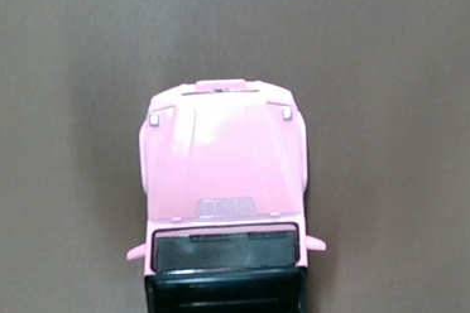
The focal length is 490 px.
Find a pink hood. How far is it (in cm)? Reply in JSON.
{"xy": [222, 173], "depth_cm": 15.0}
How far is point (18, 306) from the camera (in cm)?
17.4
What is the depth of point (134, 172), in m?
0.17
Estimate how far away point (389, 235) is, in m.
0.18
